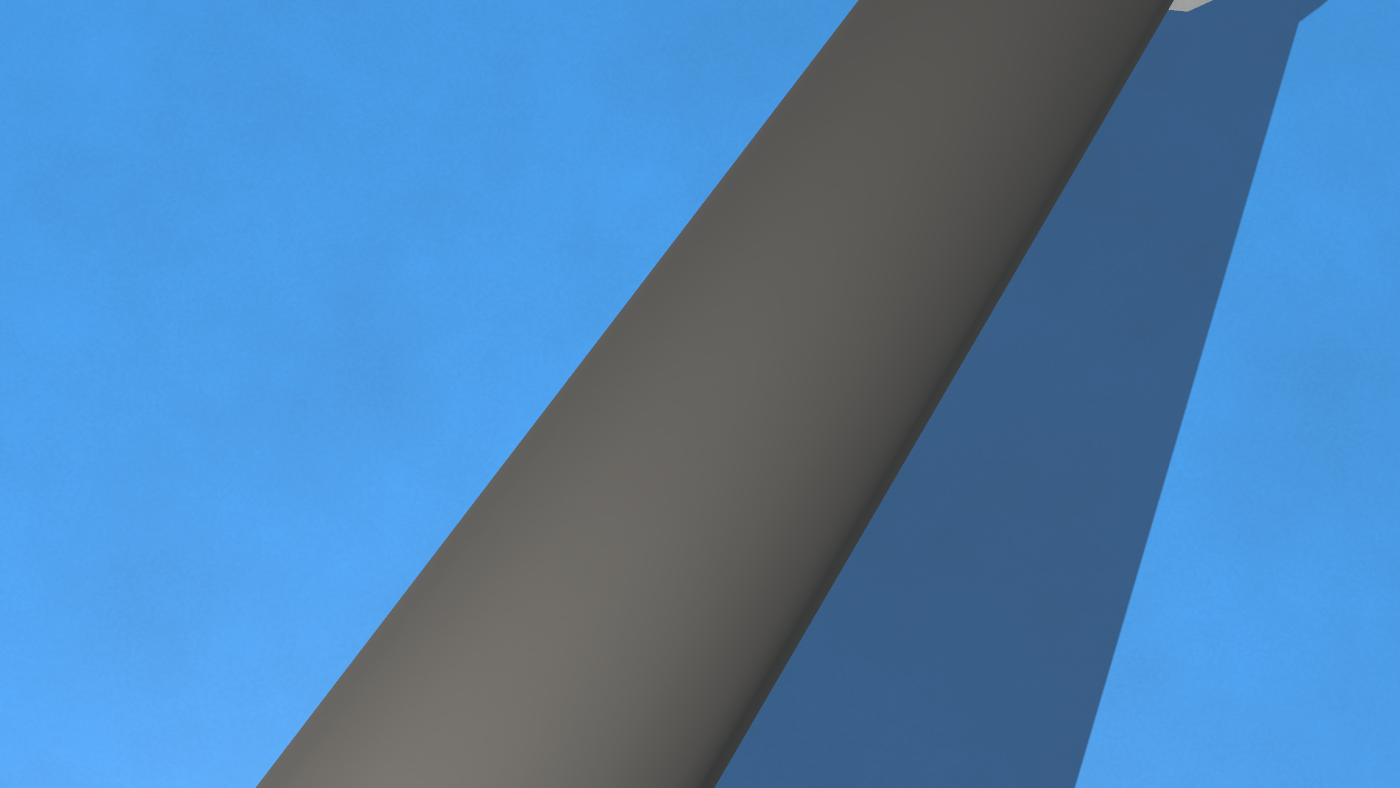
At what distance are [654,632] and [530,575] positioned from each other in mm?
15

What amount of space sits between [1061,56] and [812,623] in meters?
0.20

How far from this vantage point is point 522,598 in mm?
416

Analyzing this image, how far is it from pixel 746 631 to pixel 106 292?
359 millimetres

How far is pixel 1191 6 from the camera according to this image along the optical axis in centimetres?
70.2

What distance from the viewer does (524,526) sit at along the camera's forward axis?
16.95 inches

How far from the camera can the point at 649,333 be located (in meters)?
0.47

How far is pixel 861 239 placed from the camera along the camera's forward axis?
497 millimetres

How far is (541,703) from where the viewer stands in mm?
401

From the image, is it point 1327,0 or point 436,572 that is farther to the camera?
point 1327,0

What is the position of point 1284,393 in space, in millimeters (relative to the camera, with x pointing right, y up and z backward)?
(118, 0, -762)

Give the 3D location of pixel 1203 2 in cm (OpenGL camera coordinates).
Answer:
(9.4, 7.3, -70.5)

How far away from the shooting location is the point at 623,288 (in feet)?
2.53

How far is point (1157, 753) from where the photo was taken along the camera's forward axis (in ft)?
2.40

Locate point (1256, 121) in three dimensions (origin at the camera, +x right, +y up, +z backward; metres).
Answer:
(0.116, 0.057, -0.787)

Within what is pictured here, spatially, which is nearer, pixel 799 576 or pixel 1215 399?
pixel 799 576

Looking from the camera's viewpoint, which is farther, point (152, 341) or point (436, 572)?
point (152, 341)

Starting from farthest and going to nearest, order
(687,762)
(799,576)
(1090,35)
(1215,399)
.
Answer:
(1215,399) → (1090,35) → (799,576) → (687,762)

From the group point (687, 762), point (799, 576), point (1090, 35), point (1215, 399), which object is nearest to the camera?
point (687, 762)

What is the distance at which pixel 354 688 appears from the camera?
1.336 feet

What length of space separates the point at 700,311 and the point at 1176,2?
0.802 ft

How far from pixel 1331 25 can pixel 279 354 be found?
0.757 feet

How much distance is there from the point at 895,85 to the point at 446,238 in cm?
25.3
